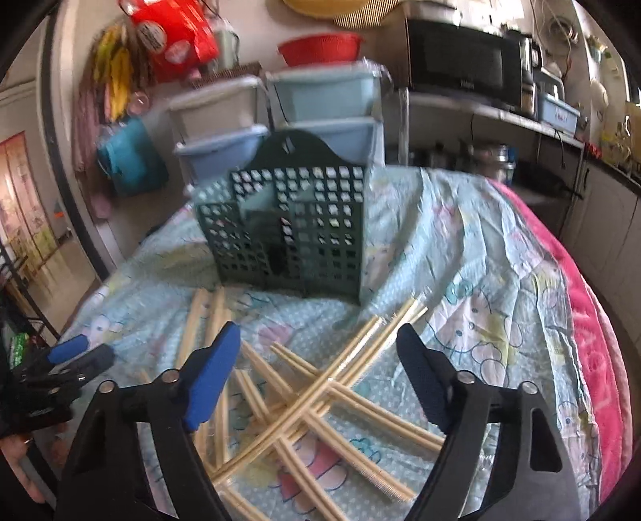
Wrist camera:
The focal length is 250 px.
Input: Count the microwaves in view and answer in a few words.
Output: One microwave
Input: Please report how much more distance separates the camera from the spot at (142, 184) than from the spot at (335, 372). Use a full sentence.
Output: The spot at (142, 184) is more remote from the camera than the spot at (335, 372) by 0.684 m.
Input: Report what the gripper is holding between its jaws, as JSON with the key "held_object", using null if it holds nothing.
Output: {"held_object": null}
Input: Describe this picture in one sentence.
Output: Two dark gripper jaws with blue pads reach over a pile of thin, light-coloured sticks on a patterned cloth, with a dark green basket behind them and a cluttered kitchen in the background.
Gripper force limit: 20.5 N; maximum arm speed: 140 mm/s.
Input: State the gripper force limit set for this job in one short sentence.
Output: The gripper force limit is 20.5 N.
